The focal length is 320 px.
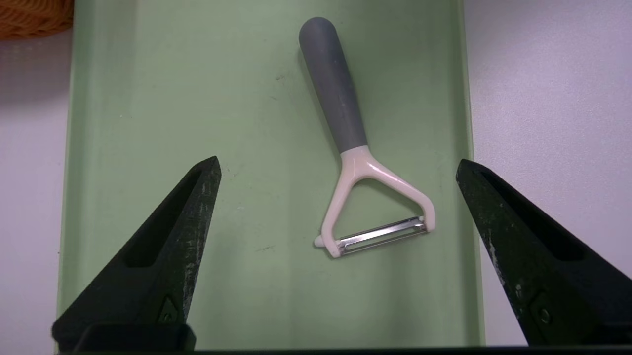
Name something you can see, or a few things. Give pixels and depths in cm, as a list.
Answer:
- peeler (358, 162): 18.3 cm

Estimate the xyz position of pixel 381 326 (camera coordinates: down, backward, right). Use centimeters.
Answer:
(8.6, -18.5, 3.9)

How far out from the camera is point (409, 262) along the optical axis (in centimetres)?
18.5

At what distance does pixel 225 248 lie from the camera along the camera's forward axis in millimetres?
207

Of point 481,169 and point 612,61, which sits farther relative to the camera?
point 612,61

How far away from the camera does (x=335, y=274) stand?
0.19 m

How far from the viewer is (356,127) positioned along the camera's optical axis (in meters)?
0.18

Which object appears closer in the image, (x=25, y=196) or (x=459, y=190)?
(x=459, y=190)

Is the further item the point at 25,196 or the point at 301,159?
the point at 25,196

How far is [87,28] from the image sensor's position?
0.24 m

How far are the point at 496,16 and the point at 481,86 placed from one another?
0.146ft

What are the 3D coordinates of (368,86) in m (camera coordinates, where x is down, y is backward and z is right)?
(-0.059, -0.199, 0.033)

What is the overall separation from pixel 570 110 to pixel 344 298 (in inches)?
6.64

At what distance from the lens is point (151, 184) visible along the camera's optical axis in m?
0.22

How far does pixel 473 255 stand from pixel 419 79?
108 millimetres

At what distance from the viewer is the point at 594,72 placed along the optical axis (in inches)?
7.01

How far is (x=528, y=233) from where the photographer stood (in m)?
0.08

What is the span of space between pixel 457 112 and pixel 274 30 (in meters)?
0.13
